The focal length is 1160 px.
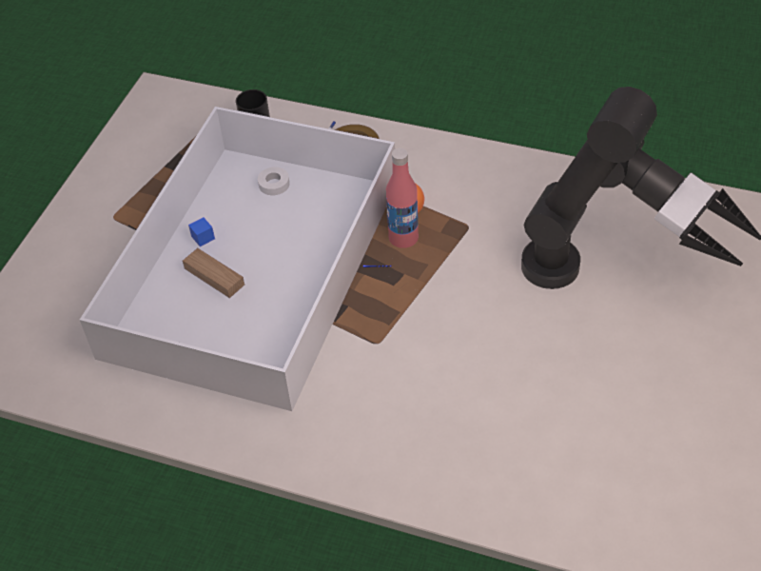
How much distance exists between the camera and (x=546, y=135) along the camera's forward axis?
12.595ft

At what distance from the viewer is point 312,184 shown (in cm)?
245.2

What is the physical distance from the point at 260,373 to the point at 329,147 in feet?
1.974

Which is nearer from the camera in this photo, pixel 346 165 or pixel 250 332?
pixel 250 332

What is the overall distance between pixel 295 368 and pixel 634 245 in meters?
0.740

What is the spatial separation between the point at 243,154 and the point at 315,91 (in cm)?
156.5

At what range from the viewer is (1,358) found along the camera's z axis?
219.5 centimetres

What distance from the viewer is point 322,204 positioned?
241.3 cm

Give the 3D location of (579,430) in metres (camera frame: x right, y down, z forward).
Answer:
(0.349, 0.254, 2.033)

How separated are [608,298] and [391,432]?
20.05 inches

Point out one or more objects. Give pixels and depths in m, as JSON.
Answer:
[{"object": "block", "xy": [213, 272], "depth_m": 2.268}]

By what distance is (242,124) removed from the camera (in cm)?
245.4

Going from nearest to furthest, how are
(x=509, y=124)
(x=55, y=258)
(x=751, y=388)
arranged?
(x=751, y=388)
(x=55, y=258)
(x=509, y=124)

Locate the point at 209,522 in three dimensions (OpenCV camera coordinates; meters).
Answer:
(-0.437, 0.607, 2.966)

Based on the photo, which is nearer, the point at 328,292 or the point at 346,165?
the point at 328,292

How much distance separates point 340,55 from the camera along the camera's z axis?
13.639 feet

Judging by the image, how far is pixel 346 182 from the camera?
2451 millimetres

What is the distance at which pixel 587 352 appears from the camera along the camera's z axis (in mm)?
2141
